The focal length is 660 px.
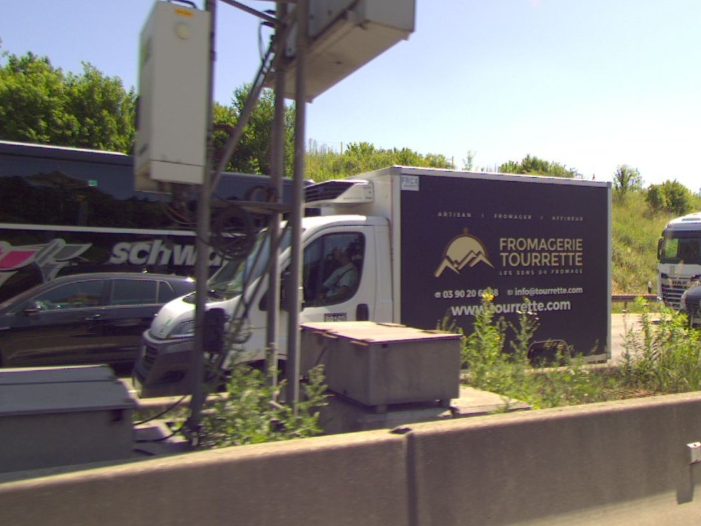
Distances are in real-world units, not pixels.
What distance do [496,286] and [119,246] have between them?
8.43m

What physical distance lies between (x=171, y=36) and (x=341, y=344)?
152 centimetres

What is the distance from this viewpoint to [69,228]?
12800mm

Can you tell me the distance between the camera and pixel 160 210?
3.27 metres

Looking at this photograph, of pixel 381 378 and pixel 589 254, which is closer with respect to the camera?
pixel 381 378

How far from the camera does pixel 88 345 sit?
9.68 metres

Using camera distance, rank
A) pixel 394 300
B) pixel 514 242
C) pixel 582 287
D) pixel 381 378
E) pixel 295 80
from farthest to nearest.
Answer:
pixel 582 287
pixel 514 242
pixel 394 300
pixel 295 80
pixel 381 378

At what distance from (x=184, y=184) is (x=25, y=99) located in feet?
82.3

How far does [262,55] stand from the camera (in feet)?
12.6

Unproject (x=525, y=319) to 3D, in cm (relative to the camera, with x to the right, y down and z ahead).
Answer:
(104, 32, 379)

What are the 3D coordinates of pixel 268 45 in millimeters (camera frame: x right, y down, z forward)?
(-401, -1056, 3413)

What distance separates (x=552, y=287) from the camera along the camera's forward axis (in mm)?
7609

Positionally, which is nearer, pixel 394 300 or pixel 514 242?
pixel 394 300

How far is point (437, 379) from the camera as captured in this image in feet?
10.6

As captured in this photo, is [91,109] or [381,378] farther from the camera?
[91,109]

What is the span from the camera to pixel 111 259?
12.9 m

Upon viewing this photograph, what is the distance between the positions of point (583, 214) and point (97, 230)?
9.18 m

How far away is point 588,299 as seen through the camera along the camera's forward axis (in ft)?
26.3

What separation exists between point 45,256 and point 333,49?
35.3ft

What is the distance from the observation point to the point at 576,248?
778 centimetres

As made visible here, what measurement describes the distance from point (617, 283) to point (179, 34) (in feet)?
21.8

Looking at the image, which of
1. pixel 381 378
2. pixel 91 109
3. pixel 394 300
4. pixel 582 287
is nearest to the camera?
pixel 381 378

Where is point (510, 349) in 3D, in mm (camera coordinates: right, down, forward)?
(944, 486, 3772)
